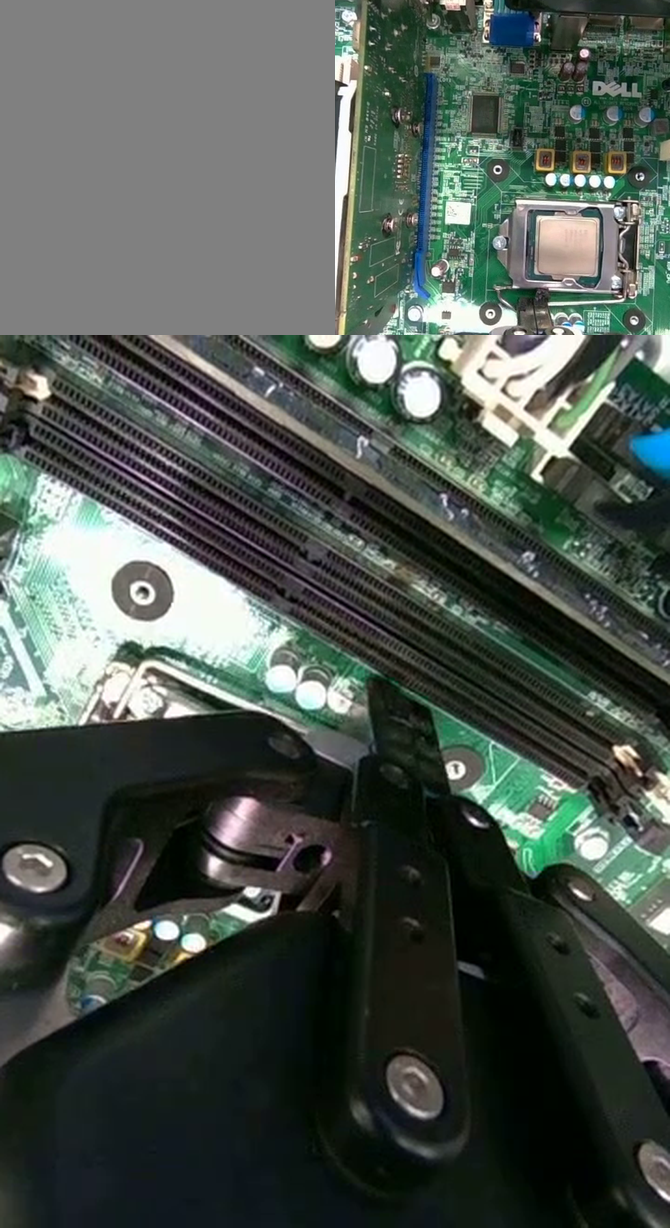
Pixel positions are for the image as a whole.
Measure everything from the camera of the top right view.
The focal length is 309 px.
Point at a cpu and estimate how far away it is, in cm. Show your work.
Pixel: (570, 243)
Edge pixels: (536, 245), (598, 247)
Size in pixels = √((598 - 536)² + (247 - 245)²) = 62 px
True size ≈ 3.1 cm
Depth = focal length · true size / size in pixels = 309 · 3.1 / 62 = 15.4 cm
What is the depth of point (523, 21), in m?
0.150
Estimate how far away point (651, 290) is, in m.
0.160
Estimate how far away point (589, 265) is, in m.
0.155
